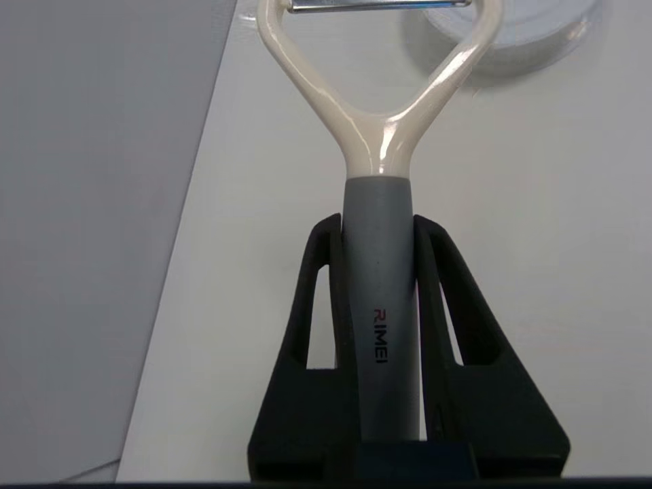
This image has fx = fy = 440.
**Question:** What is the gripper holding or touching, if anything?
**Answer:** The gripper's black fingers are around the grey handle of a peeler.

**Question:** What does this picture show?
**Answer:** A black gripper is positioned around the grey handle of a cream-coloured peeler above a white surface, with a round white object nearby.

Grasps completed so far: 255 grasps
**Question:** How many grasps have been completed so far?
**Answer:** 255 grasps

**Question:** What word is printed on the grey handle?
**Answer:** RIMEI

**Question:** The white round disc near column 518, row 34 and the peeler near column 379, row 204: which of them is farther from the lens?
**Answer:** the white round disc

**Question:** What's farther from the viewpoint: point column 513, row 337 or point column 102, row 252?
**Answer:** point column 102, row 252

**Question:** Does point column 192, row 93 fall at a range of less than 20 cm from the camera?
**Answer:** no

